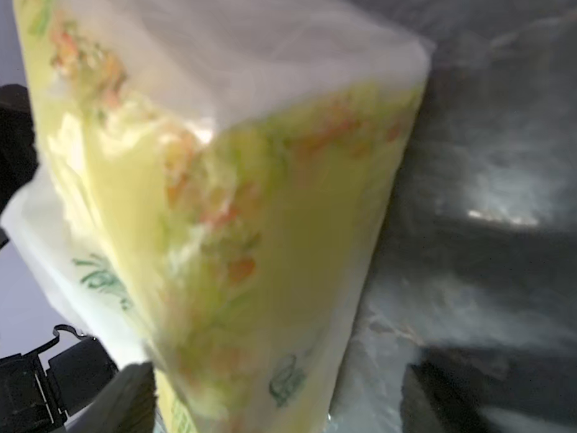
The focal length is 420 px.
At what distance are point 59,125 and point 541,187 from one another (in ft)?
0.29

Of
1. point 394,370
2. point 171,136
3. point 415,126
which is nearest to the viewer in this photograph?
point 171,136

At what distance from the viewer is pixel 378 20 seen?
0.07m

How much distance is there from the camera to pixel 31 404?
435mm

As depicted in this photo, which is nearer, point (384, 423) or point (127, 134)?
point (127, 134)

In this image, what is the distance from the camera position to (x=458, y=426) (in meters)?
0.08

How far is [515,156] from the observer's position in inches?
2.58

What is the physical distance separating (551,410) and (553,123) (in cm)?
4.8

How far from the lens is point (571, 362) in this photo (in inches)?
2.88

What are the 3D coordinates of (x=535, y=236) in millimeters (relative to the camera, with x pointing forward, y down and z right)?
(69, 2, 39)

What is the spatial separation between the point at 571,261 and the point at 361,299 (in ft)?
0.16

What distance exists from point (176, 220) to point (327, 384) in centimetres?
7.8

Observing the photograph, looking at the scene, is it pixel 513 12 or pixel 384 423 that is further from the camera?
pixel 384 423

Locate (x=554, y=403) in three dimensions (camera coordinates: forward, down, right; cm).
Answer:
(7.9, 2.9, 4.6)

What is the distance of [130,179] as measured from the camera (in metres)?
0.07

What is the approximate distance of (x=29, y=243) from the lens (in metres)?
0.12

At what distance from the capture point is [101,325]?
11.2 centimetres

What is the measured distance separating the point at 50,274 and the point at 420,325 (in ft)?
0.31

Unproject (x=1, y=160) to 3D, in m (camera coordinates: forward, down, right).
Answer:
(0.172, -0.023, -0.123)

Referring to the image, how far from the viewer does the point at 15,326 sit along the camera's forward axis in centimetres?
71.7

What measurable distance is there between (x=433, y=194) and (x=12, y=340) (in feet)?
2.73

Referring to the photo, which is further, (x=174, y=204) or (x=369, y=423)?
(x=369, y=423)

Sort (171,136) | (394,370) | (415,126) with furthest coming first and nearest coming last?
1. (394,370)
2. (415,126)
3. (171,136)
